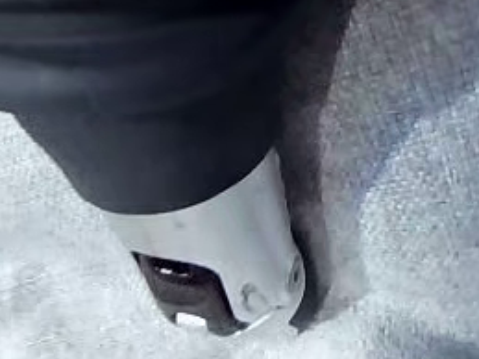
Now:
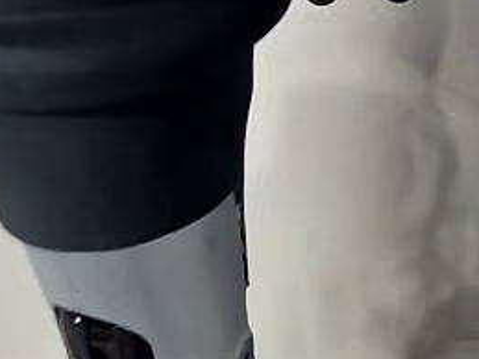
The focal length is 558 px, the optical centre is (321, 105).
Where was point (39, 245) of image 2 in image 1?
on the gripper
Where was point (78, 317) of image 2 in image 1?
on the gripper
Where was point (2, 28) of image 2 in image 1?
on the gripper
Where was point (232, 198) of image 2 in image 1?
on the gripper
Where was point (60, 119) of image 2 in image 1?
on the gripper
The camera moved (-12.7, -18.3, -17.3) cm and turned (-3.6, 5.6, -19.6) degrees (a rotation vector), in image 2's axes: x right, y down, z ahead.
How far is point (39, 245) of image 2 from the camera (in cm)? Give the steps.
In image 1: it moves with the camera, so can't triangulate
Depth ≈ 6.0 cm
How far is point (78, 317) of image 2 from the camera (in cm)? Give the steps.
In image 1: it moves with the camera, so can't triangulate
Depth ≈ 6.4 cm
